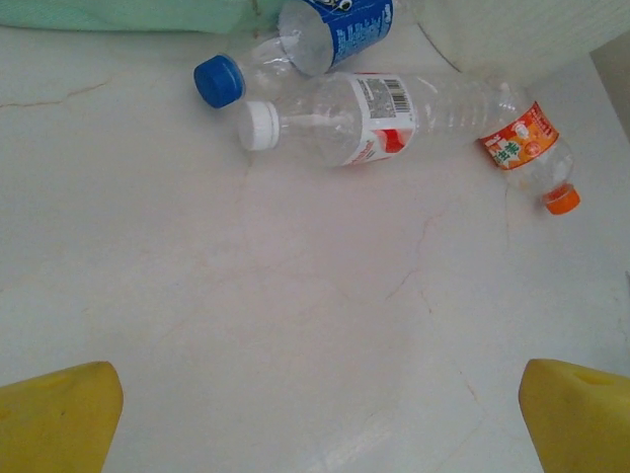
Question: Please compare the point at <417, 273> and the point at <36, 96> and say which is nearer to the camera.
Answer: The point at <36, 96>, by the look of it.

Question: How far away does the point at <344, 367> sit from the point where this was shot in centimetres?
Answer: Somewhere near 28.4cm.

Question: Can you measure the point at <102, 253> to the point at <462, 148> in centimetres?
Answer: It's about 32.8cm.

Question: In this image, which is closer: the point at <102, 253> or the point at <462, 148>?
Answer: The point at <102, 253> is closest.

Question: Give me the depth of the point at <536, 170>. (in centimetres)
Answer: Somewhere near 38.0cm.

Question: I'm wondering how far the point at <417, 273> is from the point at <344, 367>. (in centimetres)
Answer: I'd say 10.1cm.

